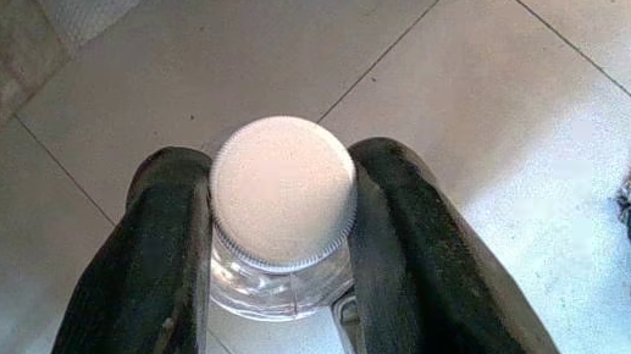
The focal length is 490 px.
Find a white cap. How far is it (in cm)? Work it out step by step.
Position in the image: (282, 173)
Edges: (283, 116), (283, 271)
Span in pixels = 271 - 116 = 155 px
Real span ≈ 2.8 cm
Distance = focal length × real span / span in pixels = 490 × 2.8 / 155 = 8.9 cm
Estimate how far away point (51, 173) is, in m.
0.744
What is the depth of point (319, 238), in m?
0.086
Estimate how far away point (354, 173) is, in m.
0.088
